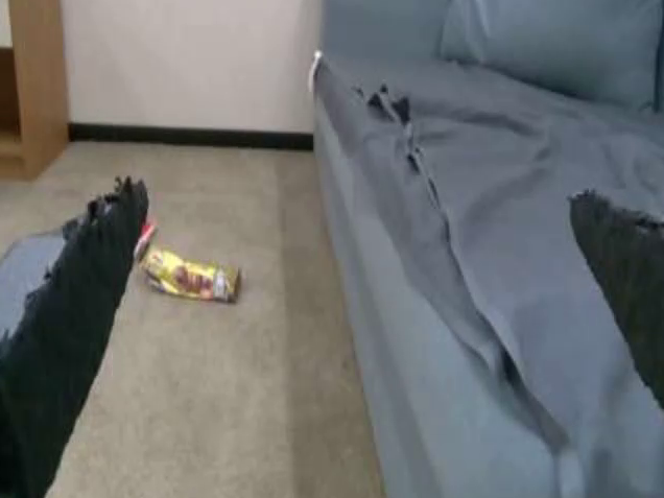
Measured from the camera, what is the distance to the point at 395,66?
1246 mm

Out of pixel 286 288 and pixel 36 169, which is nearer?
pixel 286 288

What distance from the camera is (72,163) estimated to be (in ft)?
4.981

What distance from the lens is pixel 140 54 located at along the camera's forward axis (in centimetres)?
163.1

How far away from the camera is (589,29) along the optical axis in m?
1.061

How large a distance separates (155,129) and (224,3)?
1.316 ft

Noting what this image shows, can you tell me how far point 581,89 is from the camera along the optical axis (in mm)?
1098

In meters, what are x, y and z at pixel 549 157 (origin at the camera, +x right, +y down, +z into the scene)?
(0.300, -0.096, 0.707)

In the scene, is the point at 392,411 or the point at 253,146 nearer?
the point at 392,411

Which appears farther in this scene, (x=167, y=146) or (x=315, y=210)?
(x=167, y=146)

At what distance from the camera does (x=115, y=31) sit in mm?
1600

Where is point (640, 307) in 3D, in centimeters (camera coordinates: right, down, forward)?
(6.1, 0.8, 10.3)

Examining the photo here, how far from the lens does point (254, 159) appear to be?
168.1cm

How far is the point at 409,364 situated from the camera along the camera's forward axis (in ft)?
1.635

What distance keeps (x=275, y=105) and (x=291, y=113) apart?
0.061m

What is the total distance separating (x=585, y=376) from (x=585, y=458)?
0.165 feet

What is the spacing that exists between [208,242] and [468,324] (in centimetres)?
90.3

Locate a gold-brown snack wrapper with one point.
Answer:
(190, 279)
